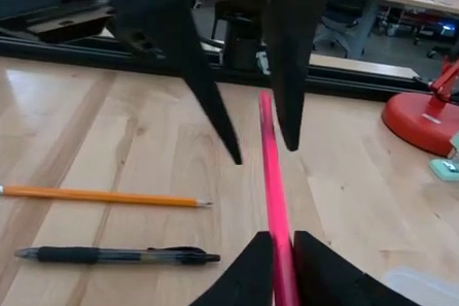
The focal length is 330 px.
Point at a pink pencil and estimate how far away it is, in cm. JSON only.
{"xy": [286, 299], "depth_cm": 8.7}
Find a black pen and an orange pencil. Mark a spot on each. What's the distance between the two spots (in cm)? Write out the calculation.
Black pen: pixel (186, 256), depth ≈ 25.0 cm
Orange pencil: pixel (78, 195), depth ≈ 28.1 cm
Offset in the image plane ≈ 10.7 cm
Depth offset = 28.1 - 25.0 = 3.1 cm
Total distance = √(offset in the image plane² + depth offset²) = √(10.7² + 3.1²) = 11.1 cm
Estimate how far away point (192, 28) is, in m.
0.130
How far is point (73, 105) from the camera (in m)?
0.389
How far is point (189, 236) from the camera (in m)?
0.273
